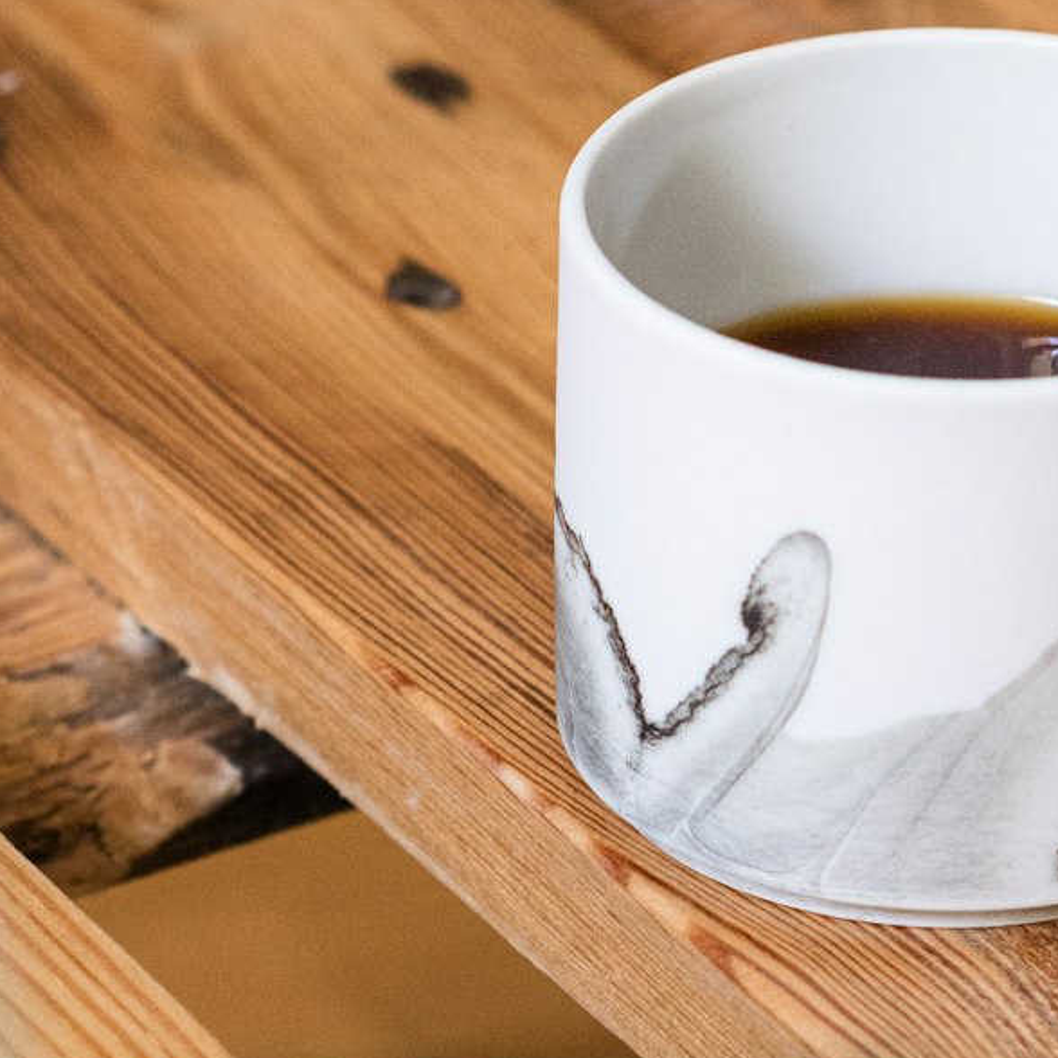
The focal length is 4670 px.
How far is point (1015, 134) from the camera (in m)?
0.540
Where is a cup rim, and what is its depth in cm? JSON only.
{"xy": [952, 387], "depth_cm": 46.4}
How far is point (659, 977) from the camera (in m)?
0.516
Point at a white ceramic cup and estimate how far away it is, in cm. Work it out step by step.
Pixel: (945, 517)
Endpoints: (913, 922), (985, 31)
Apparent size = sqrt((985 - 913)^2 + (922 - 31)^2) = 894 px
Physical size ≈ 9.4 cm
Depth = focal length * physical size / apparent size = 4670 * 9.4 / 894 = 49.1 cm
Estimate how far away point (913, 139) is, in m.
0.544
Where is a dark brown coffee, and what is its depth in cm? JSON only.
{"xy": [956, 339], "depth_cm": 54.3}
